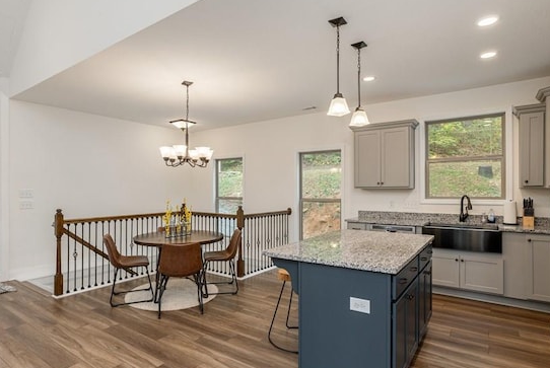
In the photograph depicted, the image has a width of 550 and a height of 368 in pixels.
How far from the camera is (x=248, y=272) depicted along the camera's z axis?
542 cm

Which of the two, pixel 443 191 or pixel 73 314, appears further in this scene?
pixel 443 191

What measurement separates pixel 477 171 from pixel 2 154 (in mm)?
6856

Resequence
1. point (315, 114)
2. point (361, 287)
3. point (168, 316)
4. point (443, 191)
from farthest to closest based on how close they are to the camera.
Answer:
point (315, 114) → point (443, 191) → point (168, 316) → point (361, 287)

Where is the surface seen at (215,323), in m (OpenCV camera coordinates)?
(-0.62, 1.45, 3.36)

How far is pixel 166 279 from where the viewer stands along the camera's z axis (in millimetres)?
3889

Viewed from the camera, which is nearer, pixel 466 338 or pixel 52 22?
pixel 466 338

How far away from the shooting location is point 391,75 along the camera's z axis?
395 centimetres

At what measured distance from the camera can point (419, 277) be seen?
2.63 m

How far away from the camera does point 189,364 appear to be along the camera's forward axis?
2.59m

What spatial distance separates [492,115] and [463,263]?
202 centimetres

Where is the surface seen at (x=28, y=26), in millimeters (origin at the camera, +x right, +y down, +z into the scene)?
(-3345, -2136, 4394)

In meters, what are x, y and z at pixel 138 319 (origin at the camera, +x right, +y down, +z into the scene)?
(-1.46, 1.46, 3.45)

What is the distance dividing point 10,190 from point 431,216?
625 cm

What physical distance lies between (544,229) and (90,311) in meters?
5.26

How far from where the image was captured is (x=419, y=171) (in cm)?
487

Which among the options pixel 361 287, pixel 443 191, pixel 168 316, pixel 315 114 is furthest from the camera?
pixel 315 114

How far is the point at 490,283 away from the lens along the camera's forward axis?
154 inches

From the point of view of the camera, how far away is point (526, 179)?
3959mm

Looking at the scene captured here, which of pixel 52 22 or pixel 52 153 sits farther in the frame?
pixel 52 153

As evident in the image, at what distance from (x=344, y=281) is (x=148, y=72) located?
10.3 feet

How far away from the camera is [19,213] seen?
4950 mm

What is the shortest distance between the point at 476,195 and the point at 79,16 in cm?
535
